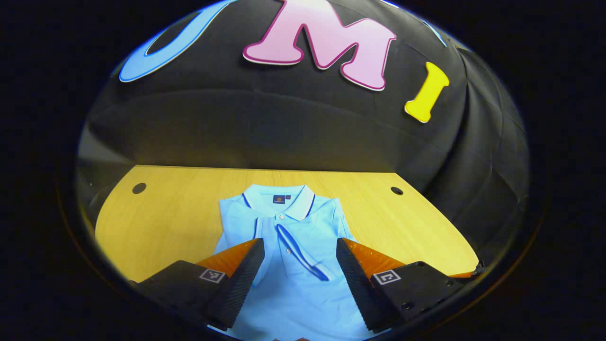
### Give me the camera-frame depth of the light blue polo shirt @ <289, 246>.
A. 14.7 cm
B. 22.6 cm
B

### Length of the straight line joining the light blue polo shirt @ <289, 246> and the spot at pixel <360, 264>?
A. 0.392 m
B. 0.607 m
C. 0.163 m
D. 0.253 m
C

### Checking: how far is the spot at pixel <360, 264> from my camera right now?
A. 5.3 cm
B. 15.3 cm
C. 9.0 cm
C

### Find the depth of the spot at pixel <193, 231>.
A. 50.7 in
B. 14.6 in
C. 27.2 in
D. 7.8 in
D

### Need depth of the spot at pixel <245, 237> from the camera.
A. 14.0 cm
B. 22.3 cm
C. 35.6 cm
B

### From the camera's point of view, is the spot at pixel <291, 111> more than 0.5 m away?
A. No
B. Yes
A

